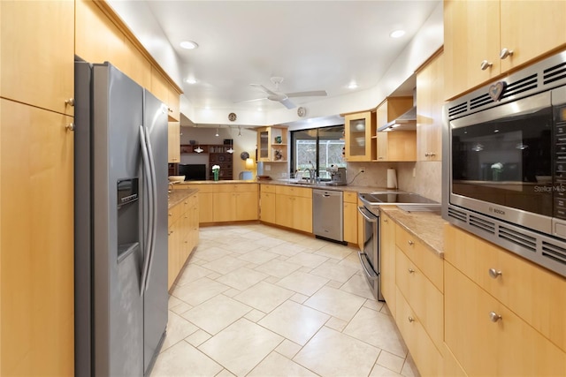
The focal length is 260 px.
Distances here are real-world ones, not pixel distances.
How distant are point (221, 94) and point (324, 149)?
235 cm

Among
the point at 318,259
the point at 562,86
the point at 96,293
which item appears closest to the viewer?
the point at 562,86

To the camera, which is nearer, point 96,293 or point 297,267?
point 96,293

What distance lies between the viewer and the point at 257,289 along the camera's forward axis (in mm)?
2789

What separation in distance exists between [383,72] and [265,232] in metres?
3.41

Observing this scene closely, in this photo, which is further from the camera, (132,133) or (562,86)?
(132,133)

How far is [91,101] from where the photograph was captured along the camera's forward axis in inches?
43.5

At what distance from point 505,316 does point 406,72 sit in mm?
2682

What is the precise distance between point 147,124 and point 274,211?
13.6ft

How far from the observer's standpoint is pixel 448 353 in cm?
117

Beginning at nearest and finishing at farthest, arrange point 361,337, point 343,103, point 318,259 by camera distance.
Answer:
1. point 361,337
2. point 318,259
3. point 343,103

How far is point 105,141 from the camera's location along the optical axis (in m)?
1.11

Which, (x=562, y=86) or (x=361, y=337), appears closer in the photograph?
(x=562, y=86)

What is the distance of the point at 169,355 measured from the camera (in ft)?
5.84

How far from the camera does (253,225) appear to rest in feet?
19.1

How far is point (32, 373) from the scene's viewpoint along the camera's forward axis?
88 cm

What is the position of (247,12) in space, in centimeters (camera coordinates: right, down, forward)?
(-31, -152, 228)

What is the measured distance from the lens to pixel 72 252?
1100 millimetres

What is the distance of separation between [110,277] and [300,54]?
295cm

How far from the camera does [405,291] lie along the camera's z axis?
1.78 m

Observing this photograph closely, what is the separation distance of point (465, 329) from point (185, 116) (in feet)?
16.6

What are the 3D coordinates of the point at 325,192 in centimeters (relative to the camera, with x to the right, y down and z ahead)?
(72, 8, 451)

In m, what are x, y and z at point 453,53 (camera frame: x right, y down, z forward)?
(0.75, -0.59, 1.16)
